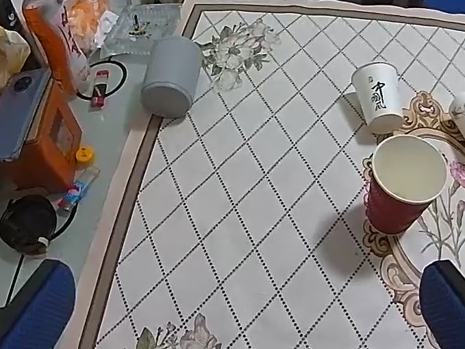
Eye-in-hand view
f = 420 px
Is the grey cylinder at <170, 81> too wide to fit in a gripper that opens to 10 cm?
no
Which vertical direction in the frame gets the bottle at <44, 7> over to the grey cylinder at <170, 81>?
down
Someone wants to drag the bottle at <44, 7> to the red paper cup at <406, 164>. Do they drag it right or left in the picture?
right
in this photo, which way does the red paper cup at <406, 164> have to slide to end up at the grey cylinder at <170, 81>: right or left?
left
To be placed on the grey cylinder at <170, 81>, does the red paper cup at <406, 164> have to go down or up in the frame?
up
